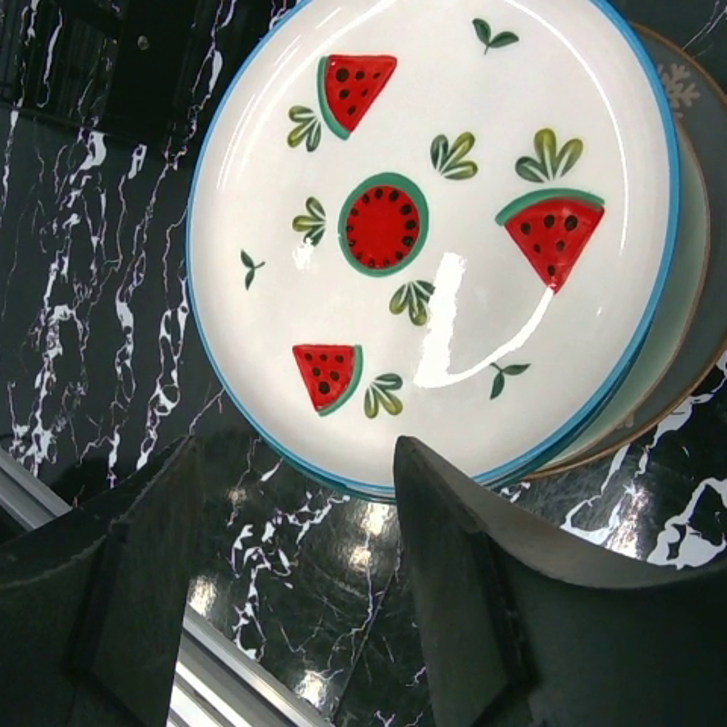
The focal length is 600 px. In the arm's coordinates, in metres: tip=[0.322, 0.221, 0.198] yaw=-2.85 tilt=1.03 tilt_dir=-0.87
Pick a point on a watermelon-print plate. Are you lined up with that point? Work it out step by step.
Watermelon-print plate: pixel (435, 212)
Where the gripper would land if it went straight down: (442, 425)
Error right in the picture ≈ 0.002 m
Error up in the picture ≈ 0.083 m
Picture right, in the arm's axes = (cos(yaw), sin(yaw)) = (cos(-2.85), sin(-2.85)) = (-0.958, -0.287)
Picture up, in the arm's axes = (-sin(yaw), cos(yaw)) = (0.287, -0.958)
Move = error right × picture right + error up × picture up = 0.002 × (-0.958, -0.287) + 0.083 × (0.287, -0.958) = (0.022, -0.080) m
Target = tip + move = (0.322, 0.221) + (0.022, -0.080) = (0.344, 0.141) m
Length of the move = √(0.022² + (-0.080)²) = 0.083 m
Lined up (within 0.02 m)? 0.083 ≥ 0.02, so no
